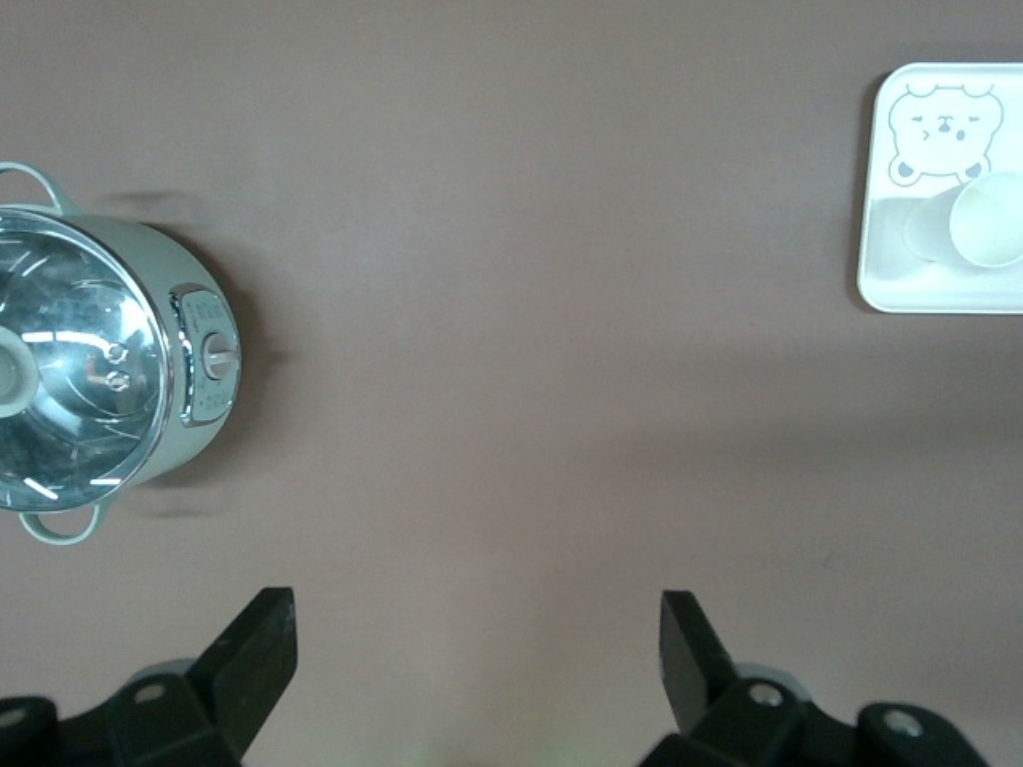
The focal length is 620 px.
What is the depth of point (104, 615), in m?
0.666
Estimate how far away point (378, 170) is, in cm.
58.4
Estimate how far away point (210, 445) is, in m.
0.632
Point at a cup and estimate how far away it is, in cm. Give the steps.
Pixel: (967, 224)
Opposite edges: (963, 186), (963, 264)
Size in pixels = 264 - 186 = 78 px
True size ≈ 6.2 cm
Distance from the camera = focal length × true size / size in pixels = 620 × 6.2 / 78 = 49.3 cm
